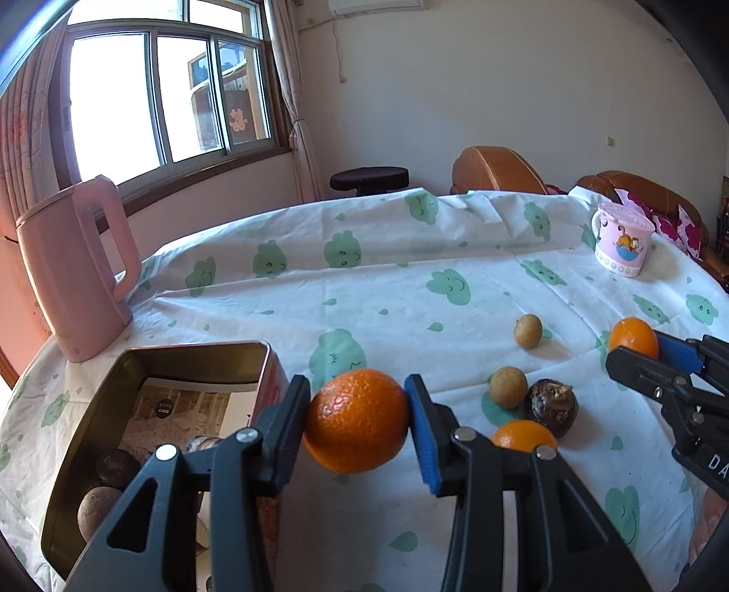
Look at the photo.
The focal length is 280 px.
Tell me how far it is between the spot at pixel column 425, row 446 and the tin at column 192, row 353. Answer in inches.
~6.6 inches
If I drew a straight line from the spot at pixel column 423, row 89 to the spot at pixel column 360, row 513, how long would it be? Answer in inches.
~100.3 inches
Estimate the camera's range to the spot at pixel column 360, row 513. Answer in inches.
~4.6 inches
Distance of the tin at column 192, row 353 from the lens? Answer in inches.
~6.8 inches
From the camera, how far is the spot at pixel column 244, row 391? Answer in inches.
~7.4 inches
